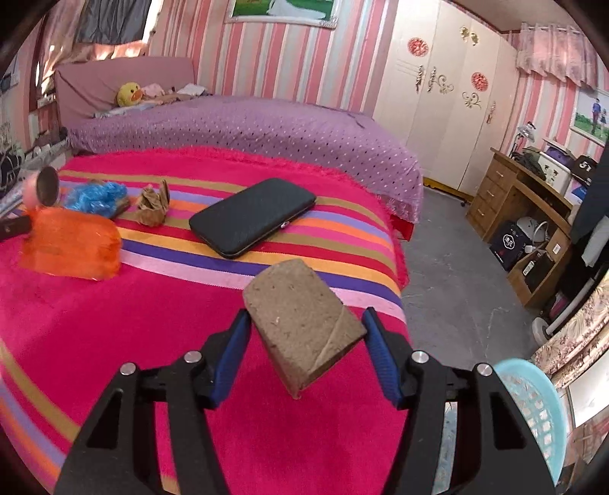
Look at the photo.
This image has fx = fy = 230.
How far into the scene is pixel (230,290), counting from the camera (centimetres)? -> 19 centimetres, roughly.
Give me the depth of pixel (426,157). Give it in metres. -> Roughly 2.04 metres from the viewpoint.
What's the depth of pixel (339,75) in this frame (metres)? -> Somewhere near 2.11 metres.
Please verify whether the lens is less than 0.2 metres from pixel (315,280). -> Yes
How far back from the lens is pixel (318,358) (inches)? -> Roughly 3 inches.
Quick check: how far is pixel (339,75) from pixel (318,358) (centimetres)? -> About 290 centimetres.
